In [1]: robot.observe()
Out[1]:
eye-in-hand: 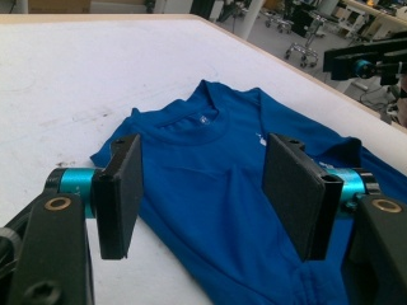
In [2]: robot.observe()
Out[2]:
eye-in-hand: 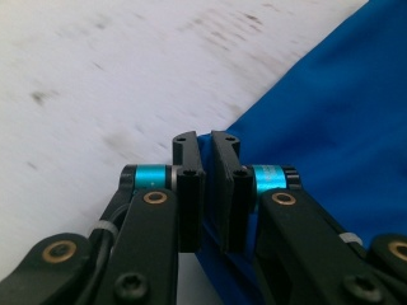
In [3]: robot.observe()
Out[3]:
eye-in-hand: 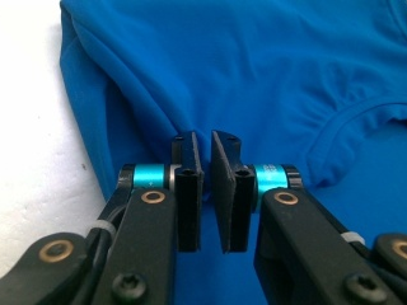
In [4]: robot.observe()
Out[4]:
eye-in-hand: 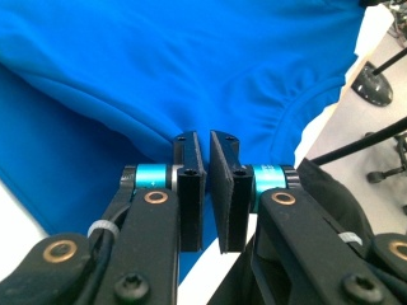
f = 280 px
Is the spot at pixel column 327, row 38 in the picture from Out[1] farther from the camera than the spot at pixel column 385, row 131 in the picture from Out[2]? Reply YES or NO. YES.
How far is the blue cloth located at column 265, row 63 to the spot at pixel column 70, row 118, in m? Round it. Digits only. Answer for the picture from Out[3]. 0.12
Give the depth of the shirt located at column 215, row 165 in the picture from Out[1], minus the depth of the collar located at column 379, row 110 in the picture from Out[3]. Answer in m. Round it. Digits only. 0.05
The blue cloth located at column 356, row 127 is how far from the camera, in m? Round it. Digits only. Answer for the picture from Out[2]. 0.18
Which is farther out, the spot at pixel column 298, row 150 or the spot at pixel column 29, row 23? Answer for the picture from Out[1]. spot at pixel column 29, row 23
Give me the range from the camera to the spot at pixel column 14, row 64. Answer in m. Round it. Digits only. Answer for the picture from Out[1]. 0.27
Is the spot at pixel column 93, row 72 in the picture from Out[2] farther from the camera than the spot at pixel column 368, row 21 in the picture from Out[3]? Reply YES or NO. NO.
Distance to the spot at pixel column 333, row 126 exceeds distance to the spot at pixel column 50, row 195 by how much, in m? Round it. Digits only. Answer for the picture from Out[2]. 0.06
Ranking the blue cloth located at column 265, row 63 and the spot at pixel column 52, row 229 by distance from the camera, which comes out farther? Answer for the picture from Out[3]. blue cloth located at column 265, row 63
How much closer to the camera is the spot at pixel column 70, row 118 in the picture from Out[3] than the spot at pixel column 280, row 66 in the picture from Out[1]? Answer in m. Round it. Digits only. 0.45
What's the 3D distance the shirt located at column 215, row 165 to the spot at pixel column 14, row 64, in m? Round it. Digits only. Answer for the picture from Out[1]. 0.23
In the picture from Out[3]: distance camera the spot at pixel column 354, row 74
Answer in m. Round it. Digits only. 0.21
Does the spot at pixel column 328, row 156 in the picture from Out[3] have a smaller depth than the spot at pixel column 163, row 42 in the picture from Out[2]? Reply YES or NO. YES.
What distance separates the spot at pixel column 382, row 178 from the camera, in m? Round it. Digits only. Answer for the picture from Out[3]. 0.18
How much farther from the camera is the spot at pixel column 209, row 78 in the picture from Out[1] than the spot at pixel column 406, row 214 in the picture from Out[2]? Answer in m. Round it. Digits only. 0.26
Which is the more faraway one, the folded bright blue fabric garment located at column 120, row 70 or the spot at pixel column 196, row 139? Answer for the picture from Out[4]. folded bright blue fabric garment located at column 120, row 70
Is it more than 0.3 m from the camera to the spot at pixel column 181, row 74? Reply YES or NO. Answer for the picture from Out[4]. NO.
